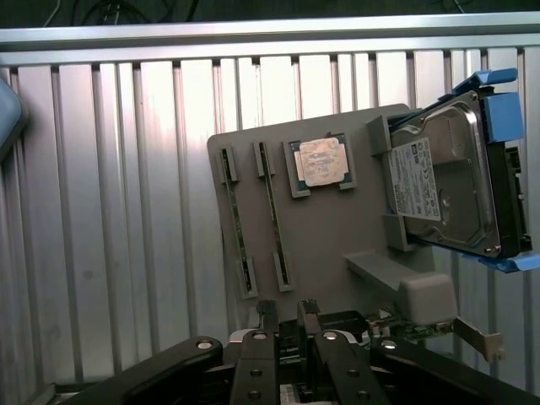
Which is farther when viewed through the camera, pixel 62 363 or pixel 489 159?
pixel 62 363

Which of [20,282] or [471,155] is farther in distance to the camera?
[20,282]

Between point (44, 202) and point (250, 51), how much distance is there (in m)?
0.26

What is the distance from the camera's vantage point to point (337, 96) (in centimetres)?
34.0

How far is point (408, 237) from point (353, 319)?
0.293ft

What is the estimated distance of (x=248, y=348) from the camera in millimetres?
99

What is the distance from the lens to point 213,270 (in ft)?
1.11

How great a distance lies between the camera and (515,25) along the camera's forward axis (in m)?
0.34

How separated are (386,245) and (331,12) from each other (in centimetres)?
111.6

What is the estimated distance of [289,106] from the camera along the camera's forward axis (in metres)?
0.34

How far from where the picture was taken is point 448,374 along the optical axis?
86mm

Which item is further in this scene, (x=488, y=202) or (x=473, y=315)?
(x=473, y=315)

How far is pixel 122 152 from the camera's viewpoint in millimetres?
332

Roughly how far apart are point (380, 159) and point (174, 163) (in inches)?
8.18

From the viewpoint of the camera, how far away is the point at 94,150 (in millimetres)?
330

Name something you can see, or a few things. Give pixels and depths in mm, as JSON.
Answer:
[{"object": "grey holder", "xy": [337, 229], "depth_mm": 334}]

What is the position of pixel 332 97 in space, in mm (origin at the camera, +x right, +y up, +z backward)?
(65, 112, -339)

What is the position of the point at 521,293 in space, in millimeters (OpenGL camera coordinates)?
(273, -94, -355)
